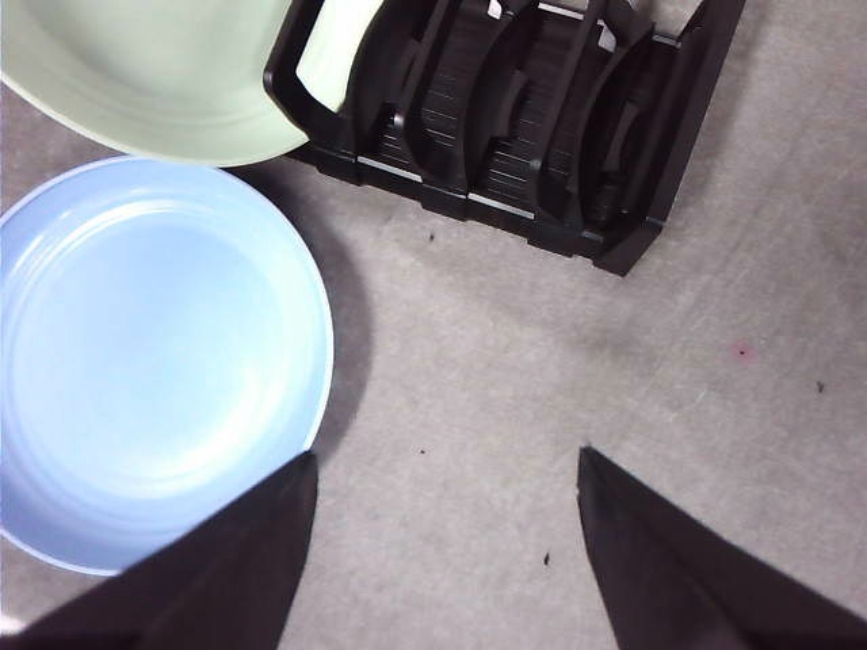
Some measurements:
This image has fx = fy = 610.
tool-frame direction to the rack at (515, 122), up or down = up
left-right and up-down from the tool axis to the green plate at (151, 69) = 0.132 m left, 0.079 m up
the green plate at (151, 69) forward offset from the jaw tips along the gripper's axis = 0.194 m
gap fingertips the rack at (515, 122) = 0.225 m
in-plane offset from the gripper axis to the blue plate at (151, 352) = 0.149 m left, 0.054 m down
